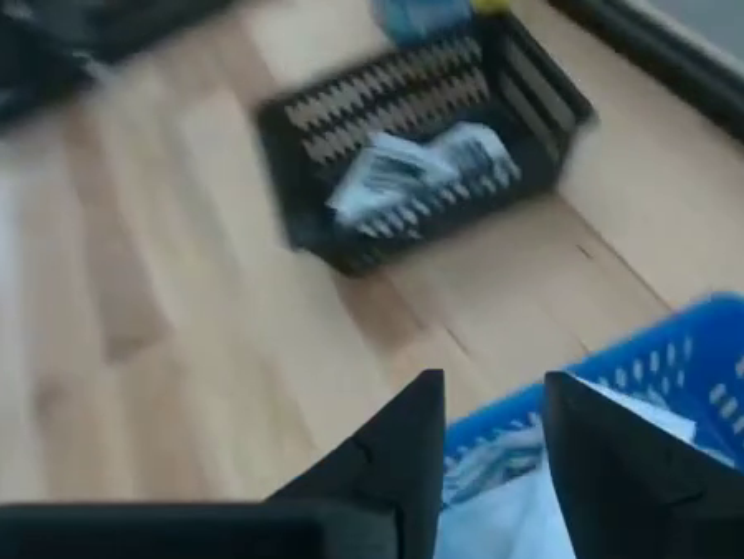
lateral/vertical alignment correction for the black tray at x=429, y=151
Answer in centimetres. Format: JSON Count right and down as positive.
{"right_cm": -2.0, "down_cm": -2.6}
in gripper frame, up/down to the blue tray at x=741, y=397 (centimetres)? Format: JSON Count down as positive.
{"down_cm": 4.9}
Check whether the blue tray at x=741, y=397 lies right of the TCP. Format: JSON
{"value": true}
